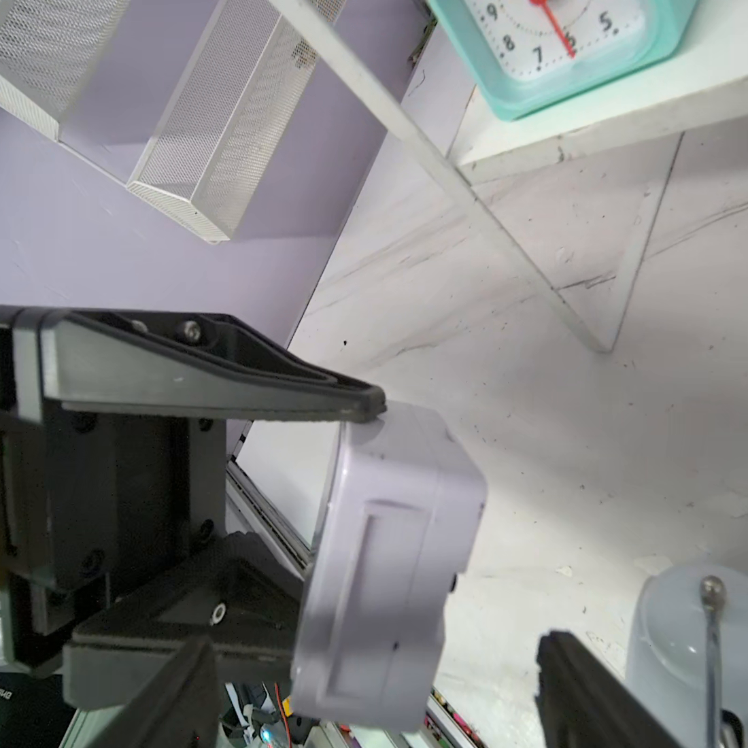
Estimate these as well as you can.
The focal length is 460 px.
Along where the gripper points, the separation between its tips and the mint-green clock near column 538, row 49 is 0.115 m.
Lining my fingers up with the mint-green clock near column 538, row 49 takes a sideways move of 0.051 m right.
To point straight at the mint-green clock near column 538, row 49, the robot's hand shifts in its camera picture up.
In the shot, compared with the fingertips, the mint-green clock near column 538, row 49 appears higher.
